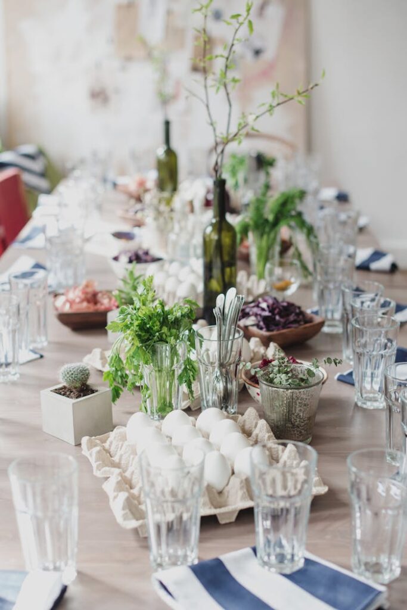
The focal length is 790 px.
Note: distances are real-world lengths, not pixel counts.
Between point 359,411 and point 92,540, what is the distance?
62cm

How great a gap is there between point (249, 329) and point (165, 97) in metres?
1.98

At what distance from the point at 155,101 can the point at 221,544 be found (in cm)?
455

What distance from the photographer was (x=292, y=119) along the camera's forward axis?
5234mm

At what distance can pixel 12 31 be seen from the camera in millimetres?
5215

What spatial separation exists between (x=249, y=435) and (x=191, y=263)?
0.99 metres

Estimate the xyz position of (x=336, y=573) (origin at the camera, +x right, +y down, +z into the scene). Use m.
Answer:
(0.17, 0.34, 1.00)

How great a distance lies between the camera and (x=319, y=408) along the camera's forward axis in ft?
4.99

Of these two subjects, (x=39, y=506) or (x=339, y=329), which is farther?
(x=339, y=329)

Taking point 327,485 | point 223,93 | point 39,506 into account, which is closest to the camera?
point 39,506

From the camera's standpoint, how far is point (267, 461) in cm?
113

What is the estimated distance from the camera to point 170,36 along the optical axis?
519cm

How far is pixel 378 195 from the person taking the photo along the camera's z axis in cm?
549

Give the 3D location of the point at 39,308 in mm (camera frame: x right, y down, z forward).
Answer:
(-394, 8, 1890)

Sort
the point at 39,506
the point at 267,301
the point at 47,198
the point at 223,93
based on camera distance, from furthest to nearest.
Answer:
the point at 223,93
the point at 47,198
the point at 267,301
the point at 39,506

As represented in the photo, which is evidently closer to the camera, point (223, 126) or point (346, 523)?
point (346, 523)

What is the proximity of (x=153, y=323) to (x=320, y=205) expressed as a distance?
235cm

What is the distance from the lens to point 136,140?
5359 mm

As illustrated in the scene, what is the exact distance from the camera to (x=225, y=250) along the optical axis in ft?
6.68

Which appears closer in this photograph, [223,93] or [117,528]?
[117,528]

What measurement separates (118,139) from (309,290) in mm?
3302

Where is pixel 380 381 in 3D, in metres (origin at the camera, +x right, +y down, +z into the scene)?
(0.34, 0.15, 1.53)

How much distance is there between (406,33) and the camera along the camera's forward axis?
16.9 feet
